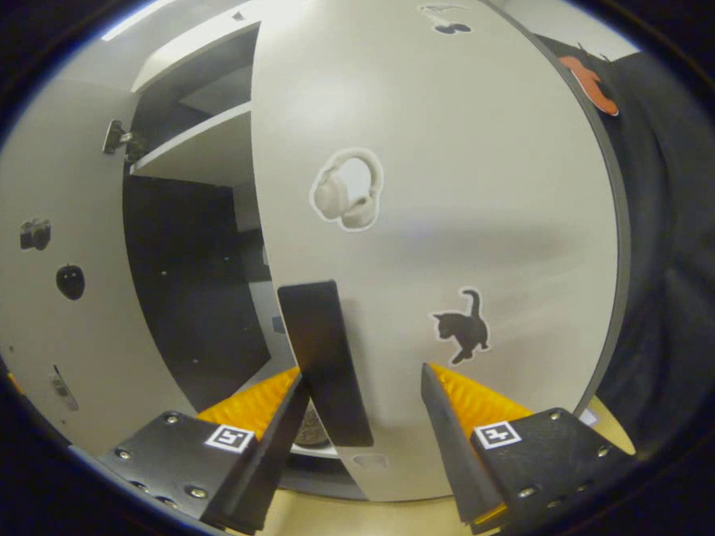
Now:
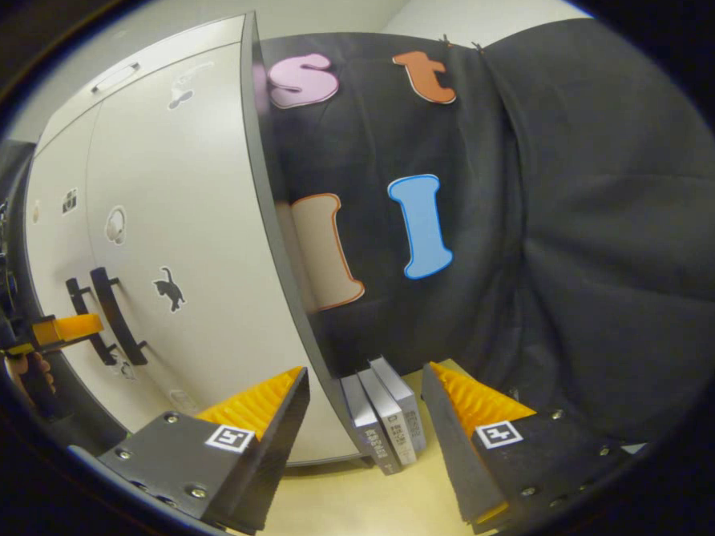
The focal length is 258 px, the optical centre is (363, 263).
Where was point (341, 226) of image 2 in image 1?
hidden
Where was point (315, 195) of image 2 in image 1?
hidden
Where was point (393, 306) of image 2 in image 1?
hidden
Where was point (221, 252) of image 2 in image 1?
[573, 273]
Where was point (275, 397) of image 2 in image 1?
on the gripper
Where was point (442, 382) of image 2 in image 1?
on the gripper
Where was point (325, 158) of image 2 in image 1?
hidden
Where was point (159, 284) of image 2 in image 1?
[453, 316]
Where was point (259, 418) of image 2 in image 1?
on the gripper
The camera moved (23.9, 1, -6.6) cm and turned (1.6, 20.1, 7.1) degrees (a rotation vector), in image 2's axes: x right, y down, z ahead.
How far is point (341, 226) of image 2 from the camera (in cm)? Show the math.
Same point in image 1: hidden, so can't triangulate
Estimated depth ≈ 61.0 cm
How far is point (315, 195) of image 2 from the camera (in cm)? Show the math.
Same point in image 1: hidden, so can't triangulate
Estimated depth ≈ 58.1 cm
